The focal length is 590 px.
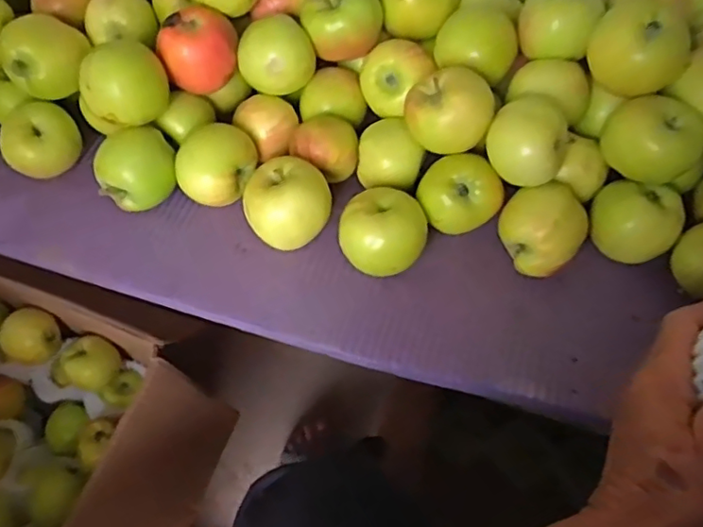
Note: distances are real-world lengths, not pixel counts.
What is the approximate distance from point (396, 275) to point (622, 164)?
0.610ft

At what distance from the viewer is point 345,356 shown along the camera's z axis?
0.438 metres

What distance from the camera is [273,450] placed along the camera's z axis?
834mm

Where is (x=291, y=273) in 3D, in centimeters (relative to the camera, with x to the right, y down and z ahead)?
(-4.9, 0.8, 47.8)

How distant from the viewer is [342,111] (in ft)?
1.689

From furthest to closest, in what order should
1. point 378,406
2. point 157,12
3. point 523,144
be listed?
point 378,406, point 157,12, point 523,144

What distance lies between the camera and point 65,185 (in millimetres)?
528

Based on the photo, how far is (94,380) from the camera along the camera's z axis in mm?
661

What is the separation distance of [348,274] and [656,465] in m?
0.253

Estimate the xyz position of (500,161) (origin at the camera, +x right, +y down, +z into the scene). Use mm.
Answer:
(109, -75, 442)

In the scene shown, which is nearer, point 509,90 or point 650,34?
point 650,34

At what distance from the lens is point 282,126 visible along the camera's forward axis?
0.504 m

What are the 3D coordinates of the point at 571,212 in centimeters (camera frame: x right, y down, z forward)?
(16.0, -3.7, 44.2)

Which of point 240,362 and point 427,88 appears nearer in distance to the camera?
point 427,88

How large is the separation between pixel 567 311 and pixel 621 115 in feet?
0.492

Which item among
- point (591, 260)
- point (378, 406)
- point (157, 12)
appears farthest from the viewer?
point (378, 406)

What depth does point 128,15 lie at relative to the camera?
50.6 cm

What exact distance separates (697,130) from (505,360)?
0.689 feet

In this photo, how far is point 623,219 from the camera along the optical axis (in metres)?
0.454

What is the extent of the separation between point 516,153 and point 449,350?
0.491 ft

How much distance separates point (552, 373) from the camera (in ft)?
1.387

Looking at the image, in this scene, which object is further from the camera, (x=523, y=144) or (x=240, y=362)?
(x=240, y=362)

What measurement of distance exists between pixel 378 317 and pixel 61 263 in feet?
0.927
